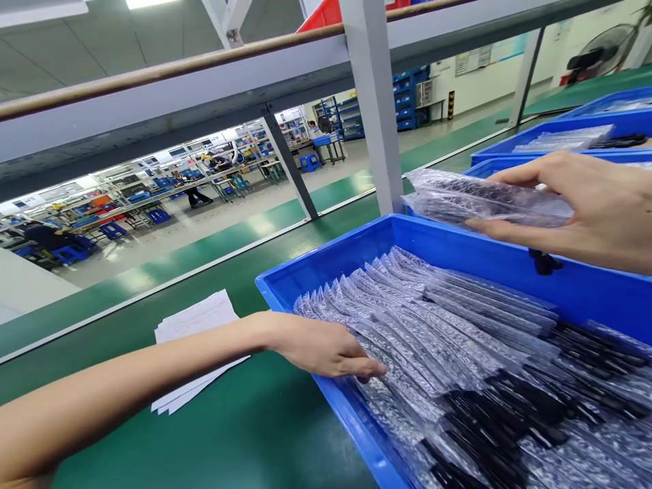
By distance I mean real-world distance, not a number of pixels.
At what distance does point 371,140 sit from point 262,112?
45.9 centimetres

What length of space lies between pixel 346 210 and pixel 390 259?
0.55m

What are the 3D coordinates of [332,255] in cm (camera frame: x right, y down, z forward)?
(1.2, 3.2, 47.0)

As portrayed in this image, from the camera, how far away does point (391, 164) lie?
0.45 m

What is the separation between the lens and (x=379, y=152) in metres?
0.43

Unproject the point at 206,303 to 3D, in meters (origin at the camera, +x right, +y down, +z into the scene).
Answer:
(-0.359, 0.238, 0.591)

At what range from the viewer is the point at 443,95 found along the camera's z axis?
547.0 centimetres

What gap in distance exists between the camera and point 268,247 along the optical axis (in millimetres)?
825

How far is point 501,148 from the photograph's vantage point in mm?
769

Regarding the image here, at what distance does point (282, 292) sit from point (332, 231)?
0.49m

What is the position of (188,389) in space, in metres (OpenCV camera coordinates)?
(-0.263, 0.370, 0.369)

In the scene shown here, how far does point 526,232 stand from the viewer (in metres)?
0.20

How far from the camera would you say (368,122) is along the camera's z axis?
401 millimetres

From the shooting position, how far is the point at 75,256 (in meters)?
3.85

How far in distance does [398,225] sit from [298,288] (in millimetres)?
278

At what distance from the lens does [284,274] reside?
420 mm

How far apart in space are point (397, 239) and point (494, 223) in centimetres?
32.4
